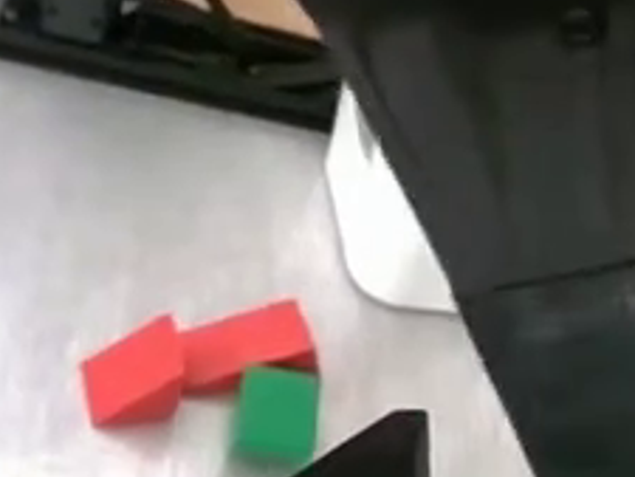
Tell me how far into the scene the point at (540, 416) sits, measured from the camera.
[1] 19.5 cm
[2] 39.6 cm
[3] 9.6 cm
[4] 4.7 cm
[3] 9.6 cm
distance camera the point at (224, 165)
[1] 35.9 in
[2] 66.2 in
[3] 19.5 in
[3] 19.5 in
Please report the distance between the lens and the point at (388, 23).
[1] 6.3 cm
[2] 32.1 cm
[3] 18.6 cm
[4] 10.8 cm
[4] 10.8 cm
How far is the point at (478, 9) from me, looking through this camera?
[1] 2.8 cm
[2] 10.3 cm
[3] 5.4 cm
[2] 10.3 cm
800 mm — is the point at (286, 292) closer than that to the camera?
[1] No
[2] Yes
[2] Yes
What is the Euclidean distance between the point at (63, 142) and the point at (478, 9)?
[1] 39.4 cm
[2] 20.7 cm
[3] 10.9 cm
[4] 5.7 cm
[1] 39.4 cm
